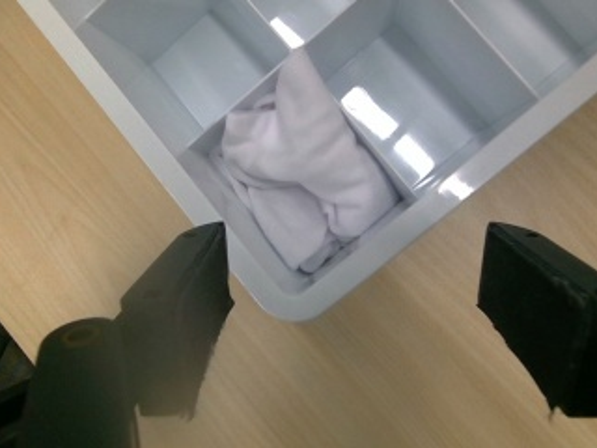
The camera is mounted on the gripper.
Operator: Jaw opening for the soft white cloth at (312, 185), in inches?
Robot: Roughly 2.2 inches.
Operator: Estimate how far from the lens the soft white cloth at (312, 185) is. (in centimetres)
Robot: Approximately 16.6 centimetres.
